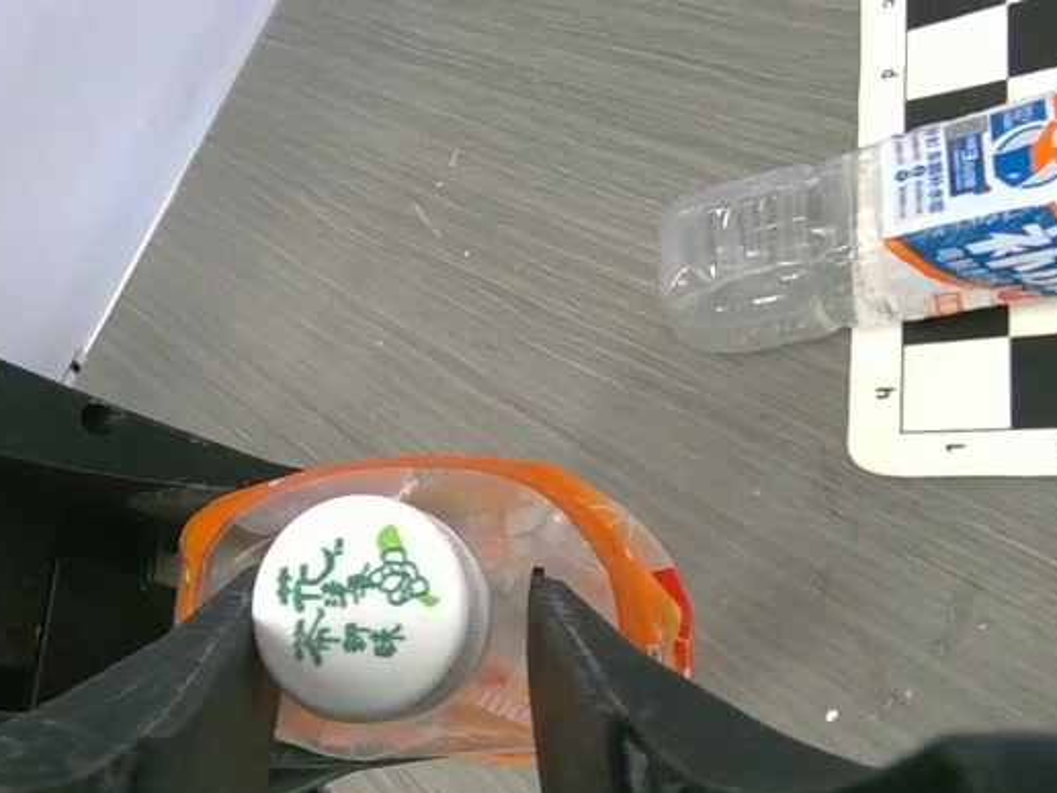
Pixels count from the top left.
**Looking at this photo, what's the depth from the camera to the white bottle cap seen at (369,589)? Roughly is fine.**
11 centimeters

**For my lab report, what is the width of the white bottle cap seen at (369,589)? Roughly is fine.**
3 centimeters

